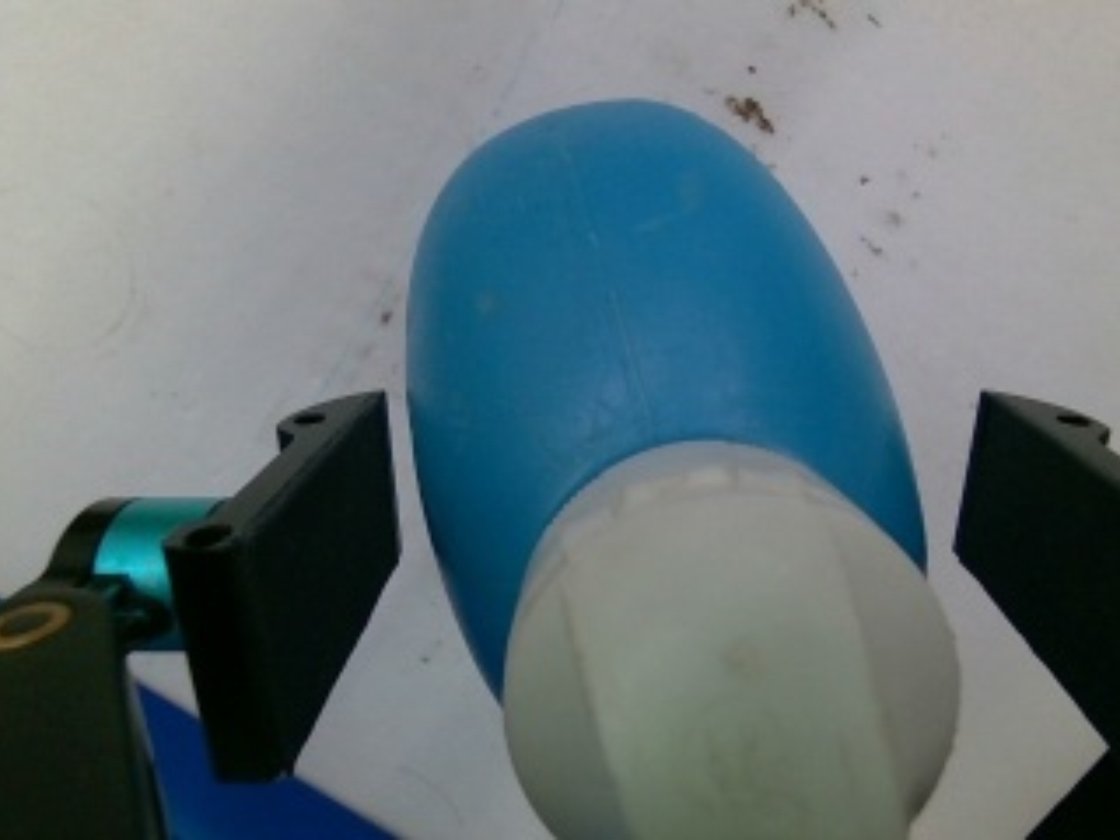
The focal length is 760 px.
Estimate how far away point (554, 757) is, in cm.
4.1
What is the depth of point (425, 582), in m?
0.248
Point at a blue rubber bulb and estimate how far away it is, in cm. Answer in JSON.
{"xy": [635, 323], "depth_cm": 5.6}
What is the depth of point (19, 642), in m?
0.059
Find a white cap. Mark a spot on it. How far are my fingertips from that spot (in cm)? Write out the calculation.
Where the fingertips would meet: at (677, 470), depth ≈ 11.4 cm
White cap: at (733, 666), depth ≈ 4.6 cm
Ahead = object depth - fingertip depth = 4.6 - 11.4 = -6.8 cm
Right of the fingertips ≈ -0.2 cm
Down from the fingertips ≈ 0.7 cm
Total distance = √(ahead² + right² + down²) = √((-6.8)² + (-0.2)² + 0.7²) = 6.8 cm
